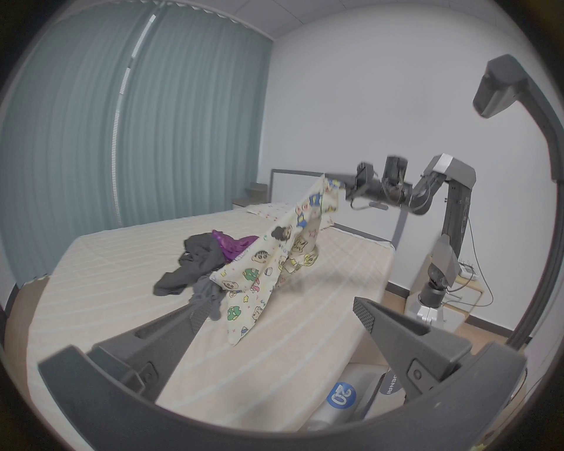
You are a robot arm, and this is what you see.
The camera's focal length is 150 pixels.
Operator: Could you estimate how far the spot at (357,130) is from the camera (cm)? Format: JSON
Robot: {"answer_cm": 107.0}
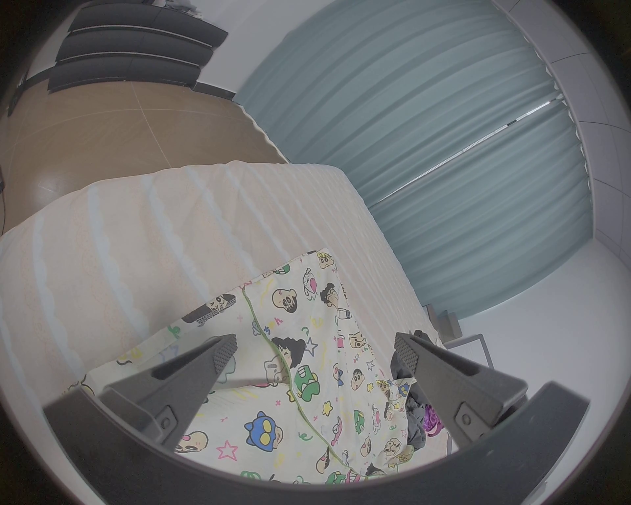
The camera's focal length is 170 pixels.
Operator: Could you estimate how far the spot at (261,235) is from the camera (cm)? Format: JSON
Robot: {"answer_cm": 27.5}
